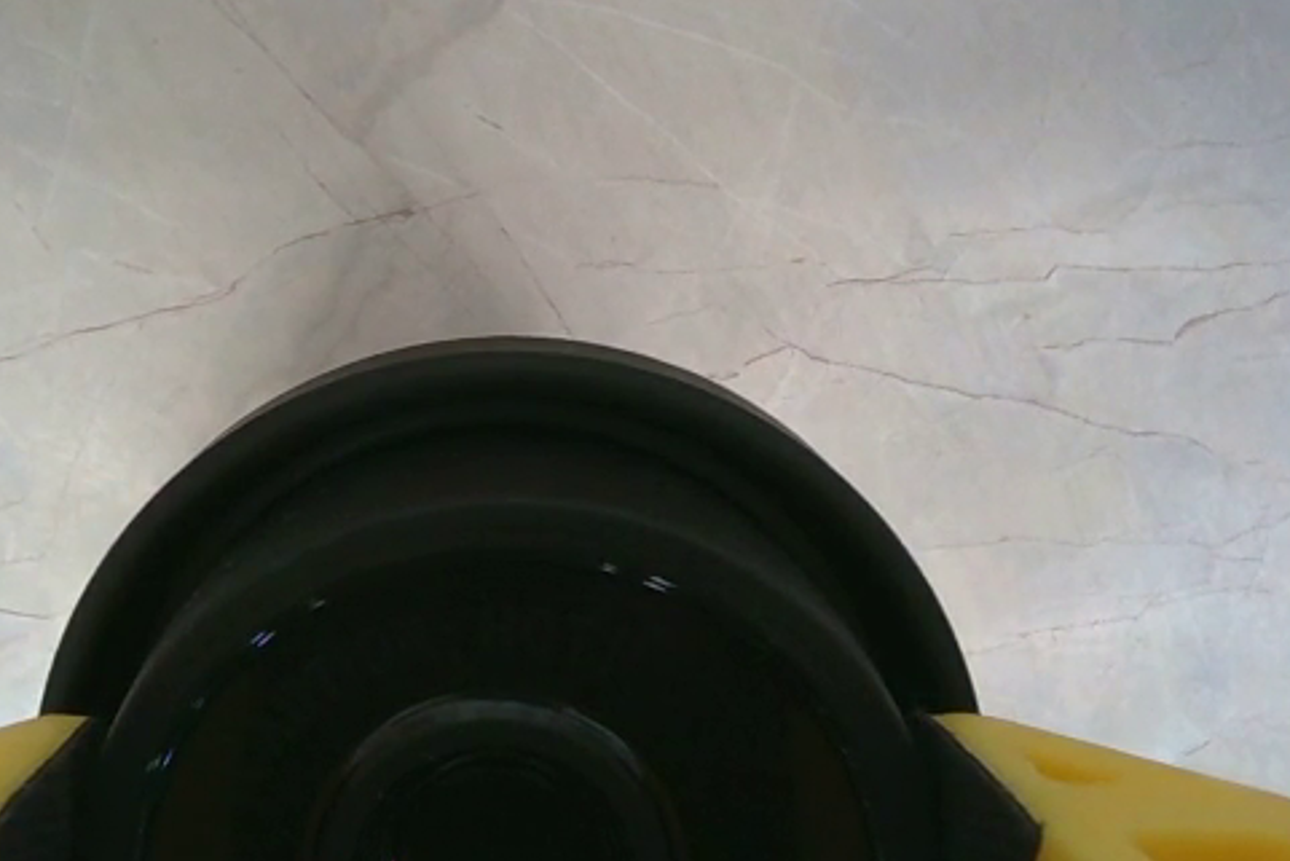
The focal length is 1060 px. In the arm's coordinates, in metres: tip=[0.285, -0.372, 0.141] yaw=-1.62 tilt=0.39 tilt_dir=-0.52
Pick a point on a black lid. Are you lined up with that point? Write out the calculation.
Black lid: pixel (516, 535)
Where the gripper would land: (508, 774)
Gap right in the picture ≈ -0.001 m
Gap up in the picture ≈ 0.024 m
Picture right, in the arm's axes = (cos(yaw), sin(yaw)) = (cos(-1.62), sin(-1.62)) = (-0.049, -0.999)
Picture up, in the arm's axes = (-sin(yaw), cos(yaw)) = (0.999, -0.049)
Move = gap right * picture right + gap up * picture up = -0.001 * (-0.049, -0.999) + 0.024 * (0.999, -0.049) = (0.024, 0.000) m
New position = tip + move = (0.285, -0.372) + (0.024, 0.000) = (0.309, -0.372) m
Distance to move = sqrt(0.024^2 + 0.000^2) = 0.024 m
Lined up (within 0.02 m)? 0.024 >= 0.02, so no
